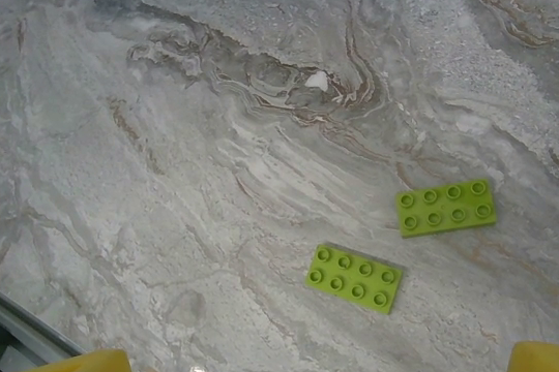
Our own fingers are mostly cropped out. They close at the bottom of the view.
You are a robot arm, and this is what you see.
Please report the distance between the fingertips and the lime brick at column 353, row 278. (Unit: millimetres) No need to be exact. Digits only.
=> 192
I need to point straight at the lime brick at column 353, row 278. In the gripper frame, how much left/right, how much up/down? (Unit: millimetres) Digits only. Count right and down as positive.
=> 26, 91
